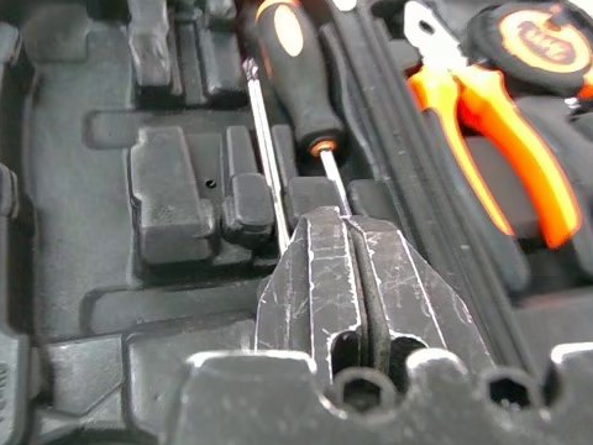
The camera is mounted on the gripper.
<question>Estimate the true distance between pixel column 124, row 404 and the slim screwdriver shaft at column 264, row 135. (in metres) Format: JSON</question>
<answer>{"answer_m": 0.102}</answer>
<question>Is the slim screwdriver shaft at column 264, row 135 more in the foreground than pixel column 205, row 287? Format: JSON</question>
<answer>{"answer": false}</answer>
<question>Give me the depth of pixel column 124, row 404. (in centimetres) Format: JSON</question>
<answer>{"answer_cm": 12.4}</answer>
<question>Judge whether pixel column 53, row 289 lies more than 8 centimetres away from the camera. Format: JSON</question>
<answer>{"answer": true}</answer>
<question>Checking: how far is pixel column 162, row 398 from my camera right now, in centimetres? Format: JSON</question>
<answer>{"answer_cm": 12.4}</answer>
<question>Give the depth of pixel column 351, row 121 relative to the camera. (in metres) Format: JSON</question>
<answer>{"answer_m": 0.187}</answer>
